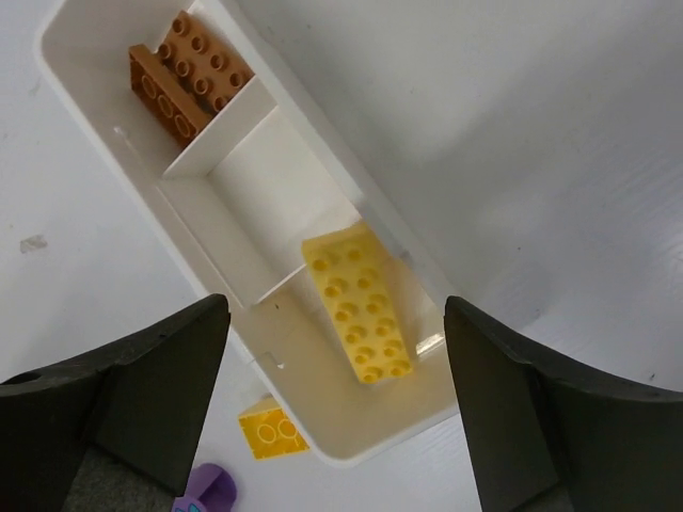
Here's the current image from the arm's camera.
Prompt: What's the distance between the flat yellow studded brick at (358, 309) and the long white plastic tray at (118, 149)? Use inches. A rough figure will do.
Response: Approx. 6 inches.

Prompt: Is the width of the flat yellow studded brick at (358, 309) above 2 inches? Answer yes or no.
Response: No.

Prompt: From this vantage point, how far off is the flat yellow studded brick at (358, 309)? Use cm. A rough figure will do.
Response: Approx. 21 centimetres.

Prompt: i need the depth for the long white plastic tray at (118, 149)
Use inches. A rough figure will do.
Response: Approx. 9 inches.

